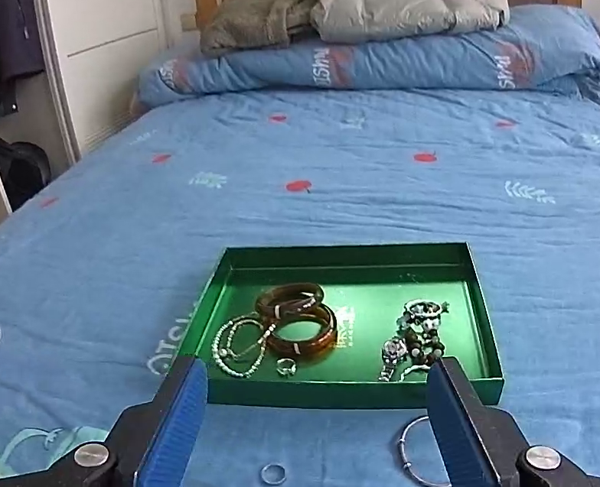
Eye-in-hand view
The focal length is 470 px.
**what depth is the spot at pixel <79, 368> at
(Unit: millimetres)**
470mm.

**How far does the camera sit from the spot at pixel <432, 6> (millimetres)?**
1217mm.

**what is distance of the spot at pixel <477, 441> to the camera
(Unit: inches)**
3.2in.

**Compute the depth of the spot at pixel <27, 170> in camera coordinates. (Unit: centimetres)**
149.8cm.

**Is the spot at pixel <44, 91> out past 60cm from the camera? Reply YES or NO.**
YES.

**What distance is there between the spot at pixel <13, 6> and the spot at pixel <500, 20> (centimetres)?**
154.1cm.

